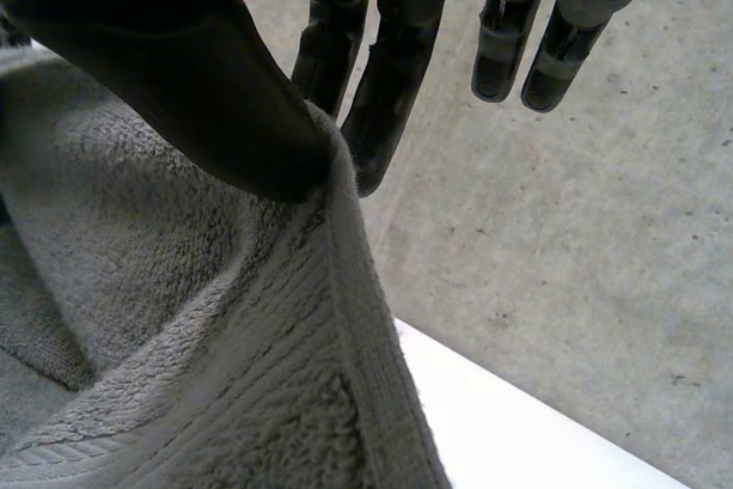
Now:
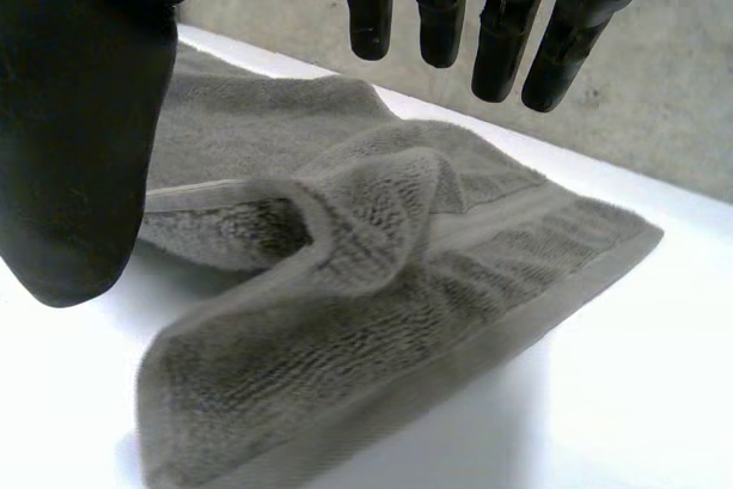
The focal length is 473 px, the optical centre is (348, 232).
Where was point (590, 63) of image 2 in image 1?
[500, 288]
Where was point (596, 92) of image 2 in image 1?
[504, 315]
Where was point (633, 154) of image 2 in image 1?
[536, 381]
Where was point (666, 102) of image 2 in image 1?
[567, 337]
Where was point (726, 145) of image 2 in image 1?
[619, 389]
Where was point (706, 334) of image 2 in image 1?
out of view
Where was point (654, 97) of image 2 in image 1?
[556, 331]
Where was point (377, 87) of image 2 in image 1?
hidden
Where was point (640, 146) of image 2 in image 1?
[543, 374]
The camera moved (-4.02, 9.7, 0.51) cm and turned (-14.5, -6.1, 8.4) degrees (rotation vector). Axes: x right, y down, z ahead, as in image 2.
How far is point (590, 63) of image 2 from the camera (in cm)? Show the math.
In image 1: (500, 288)
Lens distortion: small
With the camera's turn undone = (500, 288) rotated by (14.5, 6.1, -8.4) degrees = (557, 140)
Shift in y = 140 - 63 = 77 px
Pixels from centre = 140 - 232 = -92 px
Depth = (focal length · move down - pixels from centre · move ahead) / shift = (473 · 9.7 - (-92) · 0.51) / 77 = (4588.1 - (-46.92)) / 77 = 4635.02 / 77 = 60.2 cm
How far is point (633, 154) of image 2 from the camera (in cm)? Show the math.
In image 1: (536, 381)
Lens distortion: small
With the camera's turn undone = (536, 381) rotated by (14.5, 6.1, -8.4) degrees = (600, 229)
Shift in y = 229 - 154 = 75 px
Pixels from centre = 229 - 232 = -3 px
Depth = (focal length · move down - pixels from centre · move ahead) / shift = (473 · 9.7 - (-3) · 0.51) / 75 = (4588.1 - (-1.53)) / 75 = 4589.63 / 75 = 61.2 cm
